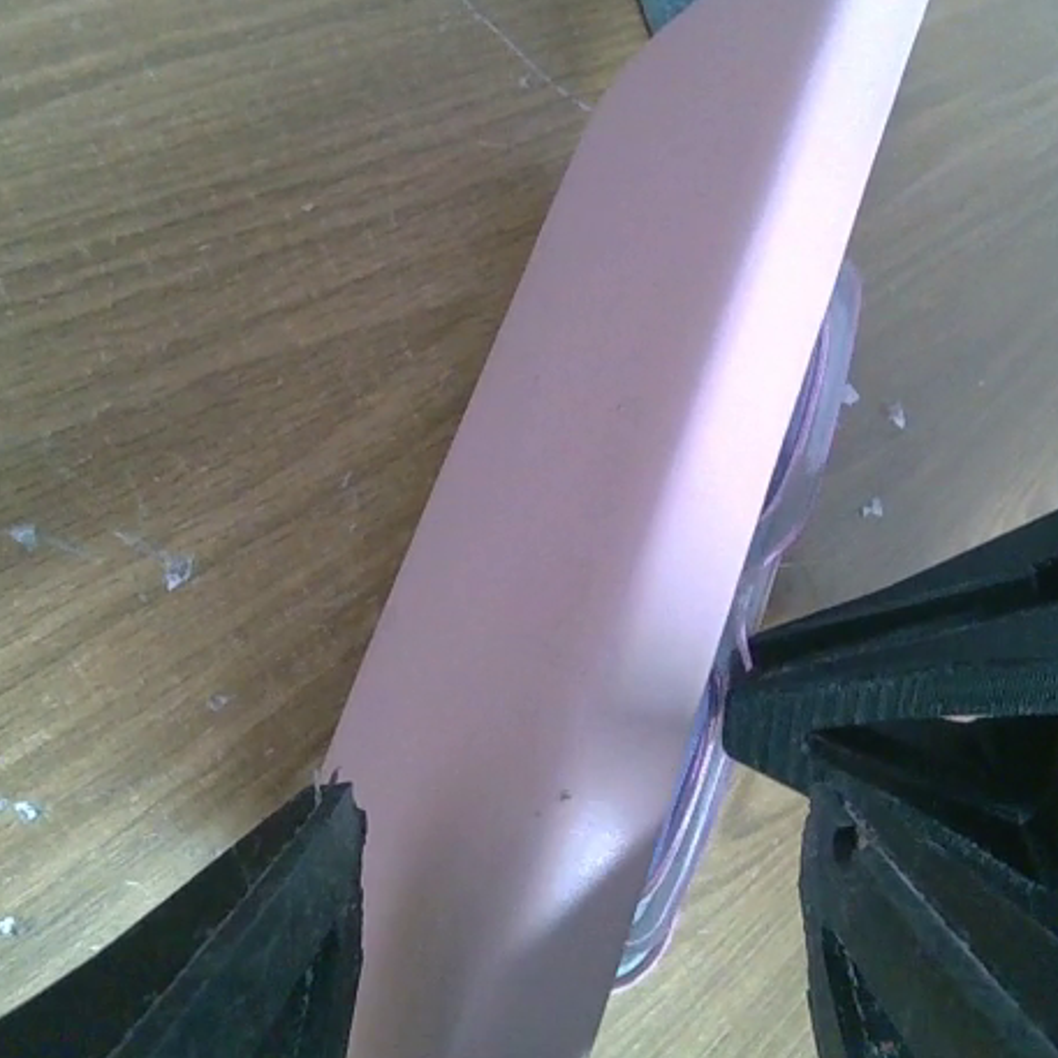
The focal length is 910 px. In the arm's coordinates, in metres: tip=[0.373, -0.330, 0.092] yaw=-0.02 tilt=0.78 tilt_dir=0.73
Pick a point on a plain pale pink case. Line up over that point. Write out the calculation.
Plain pale pink case: at (510, 746)
Where the gripper would land: (582, 840)
Error right in the image ≈ -0.003 m
Error up in the image ≈ 0.009 m
Image right, in the arm's axes = (cos(yaw), sin(yaw)) = (cos(-0.02), sin(-0.02)) = (1.000, -0.020)
Image up, in the arm's axes = (-sin(yaw), cos(yaw)) = (0.020, 1.000)
Move = error right × image right + error up × image up = -0.003 × (1.000, -0.020) + 0.009 × (0.020, 1.000) = (-0.003, 0.009) m
Target = tip + move = (0.373, -0.330) + (-0.003, 0.009) = (0.370, -0.321) m
Distance to move = √((-0.003)² + 0.009²) = 0.009 m
Lined up before the move (within 0.02 m)? 0.009 < 0.02, so yes
